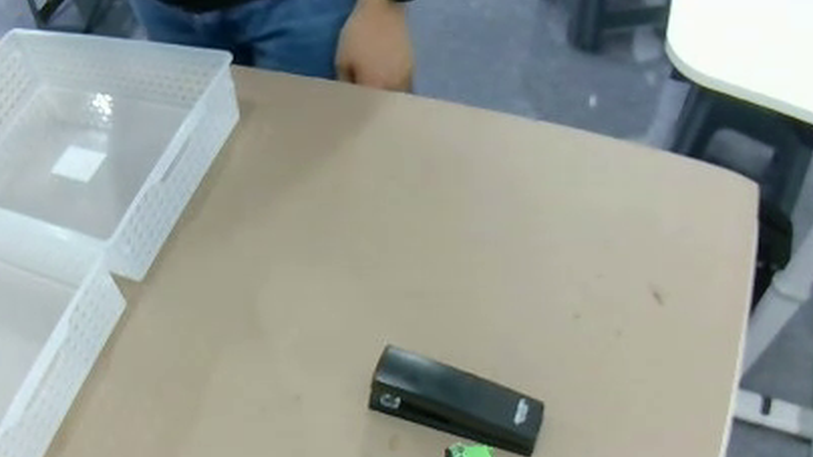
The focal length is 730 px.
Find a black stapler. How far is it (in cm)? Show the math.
Pixel: (417, 387)
Edge pixels: (373, 374), (537, 429)
Size in the image = √((537 - 373)² + (429 - 374)²) = 173 px
Real size ≈ 11.1 cm
Distance = focal length × real size / size in the image = 730 × 11.1 / 173 = 46.8 cm
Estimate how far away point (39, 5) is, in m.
2.168
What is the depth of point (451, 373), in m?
0.461
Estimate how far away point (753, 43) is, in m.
0.611
